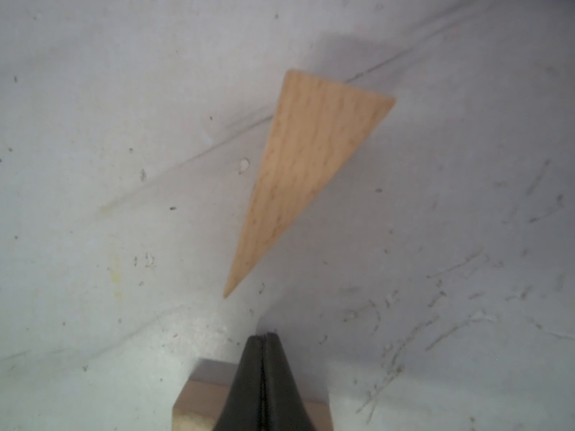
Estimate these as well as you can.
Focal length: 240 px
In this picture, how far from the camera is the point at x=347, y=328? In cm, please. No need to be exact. 10 centimeters.
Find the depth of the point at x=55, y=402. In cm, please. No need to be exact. 11 centimeters.
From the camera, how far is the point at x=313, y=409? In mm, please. 100 millimeters.
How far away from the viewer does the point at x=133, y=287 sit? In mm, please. 99 millimeters.
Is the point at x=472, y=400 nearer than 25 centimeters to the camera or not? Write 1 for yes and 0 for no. 1
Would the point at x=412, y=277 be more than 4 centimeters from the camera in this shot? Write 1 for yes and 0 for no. 1
